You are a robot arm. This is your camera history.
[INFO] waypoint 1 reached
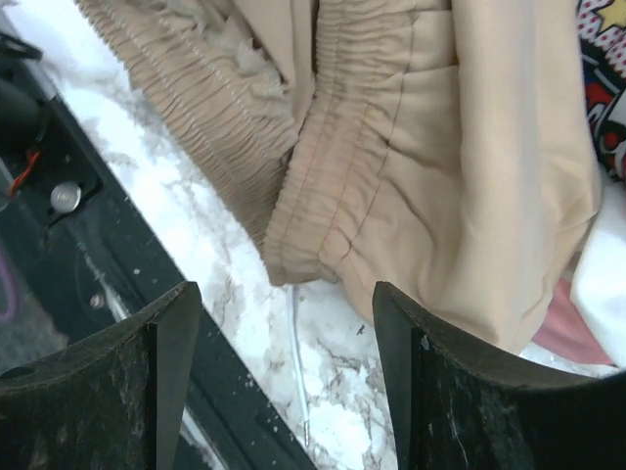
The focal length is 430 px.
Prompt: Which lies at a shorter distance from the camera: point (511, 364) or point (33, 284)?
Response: Point (511, 364).

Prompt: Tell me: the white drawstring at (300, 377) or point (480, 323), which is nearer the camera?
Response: Point (480, 323).

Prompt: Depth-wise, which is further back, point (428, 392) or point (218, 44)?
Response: Point (218, 44).

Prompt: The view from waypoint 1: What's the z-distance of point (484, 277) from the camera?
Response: Around 16.7 cm.

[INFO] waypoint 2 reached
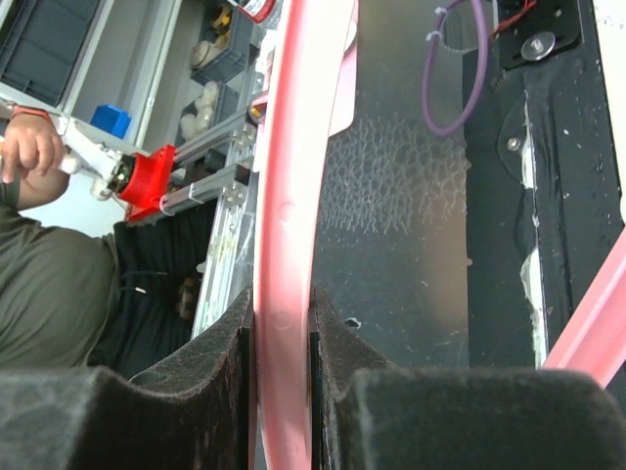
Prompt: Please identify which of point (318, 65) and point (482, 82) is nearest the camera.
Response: Point (318, 65).

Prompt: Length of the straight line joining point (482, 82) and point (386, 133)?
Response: Around 12.3 cm.

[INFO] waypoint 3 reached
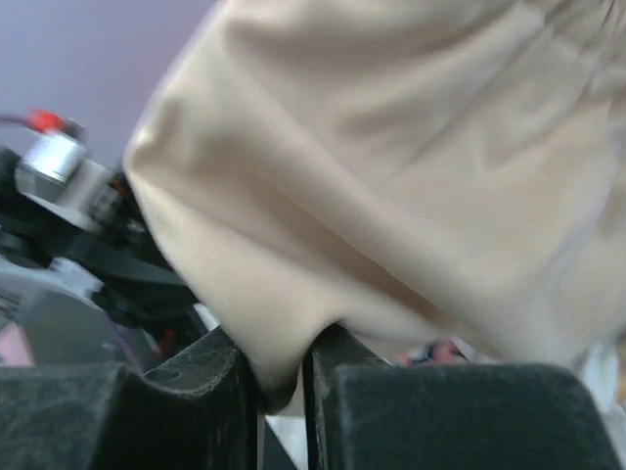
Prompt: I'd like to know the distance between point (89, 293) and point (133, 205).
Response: Around 24.7 cm.

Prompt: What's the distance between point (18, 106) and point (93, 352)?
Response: Around 40.8 cm.

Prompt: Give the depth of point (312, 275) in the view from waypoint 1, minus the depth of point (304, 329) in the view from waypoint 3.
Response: 10.6 cm.

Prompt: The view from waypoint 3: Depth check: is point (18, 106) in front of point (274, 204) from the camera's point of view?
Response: No.

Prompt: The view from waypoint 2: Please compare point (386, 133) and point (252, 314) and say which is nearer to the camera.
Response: Point (252, 314).

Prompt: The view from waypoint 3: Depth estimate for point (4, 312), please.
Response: Around 79.2 cm.

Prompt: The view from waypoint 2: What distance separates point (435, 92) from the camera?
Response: Around 49.3 cm.

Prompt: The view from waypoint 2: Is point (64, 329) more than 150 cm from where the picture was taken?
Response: No.

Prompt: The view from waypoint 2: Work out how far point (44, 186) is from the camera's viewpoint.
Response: Around 97.4 cm.

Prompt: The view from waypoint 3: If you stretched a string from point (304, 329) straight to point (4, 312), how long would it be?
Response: Around 92.1 cm.

